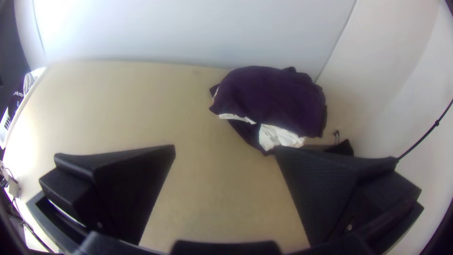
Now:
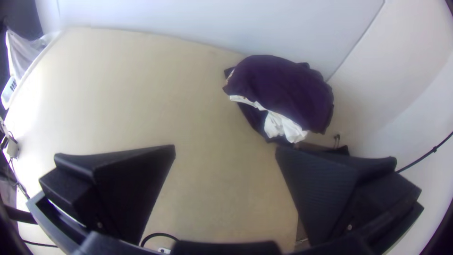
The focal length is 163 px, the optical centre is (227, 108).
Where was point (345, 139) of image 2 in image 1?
[344, 134]
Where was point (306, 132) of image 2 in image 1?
[303, 139]
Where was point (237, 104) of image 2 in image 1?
[228, 121]
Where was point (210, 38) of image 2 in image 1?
[192, 57]
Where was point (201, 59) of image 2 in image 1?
[185, 80]
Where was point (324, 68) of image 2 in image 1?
[311, 68]
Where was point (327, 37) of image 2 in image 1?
[309, 37]
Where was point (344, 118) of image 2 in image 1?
[340, 114]
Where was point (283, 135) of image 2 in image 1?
[279, 145]
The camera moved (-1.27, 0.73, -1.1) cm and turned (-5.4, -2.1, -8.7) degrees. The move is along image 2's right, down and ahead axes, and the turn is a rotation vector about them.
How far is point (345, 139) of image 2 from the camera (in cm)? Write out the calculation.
In image 1: (344, 134)
Lens distortion: too large to triangulate
Depth ≈ 120.8 cm
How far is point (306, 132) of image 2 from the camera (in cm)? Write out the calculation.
In image 1: (303, 139)
Lens distortion: too large to triangulate
Depth ≈ 36.2 cm
